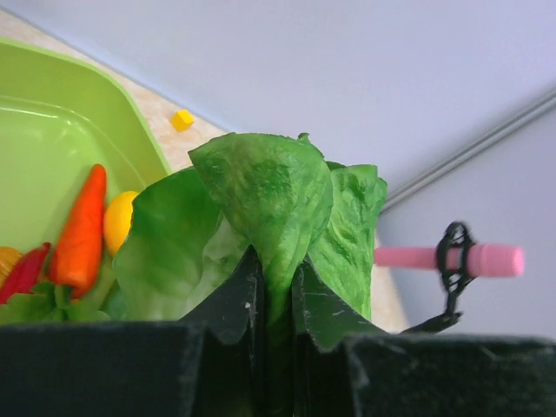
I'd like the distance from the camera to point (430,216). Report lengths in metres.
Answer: 0.934 metres
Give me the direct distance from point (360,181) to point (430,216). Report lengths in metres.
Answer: 0.836 metres
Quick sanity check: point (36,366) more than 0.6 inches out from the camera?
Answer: Yes
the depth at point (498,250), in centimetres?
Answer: 46.3 centimetres
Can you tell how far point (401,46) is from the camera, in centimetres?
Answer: 65.6 centimetres
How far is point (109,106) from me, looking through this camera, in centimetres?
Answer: 46.3 centimetres
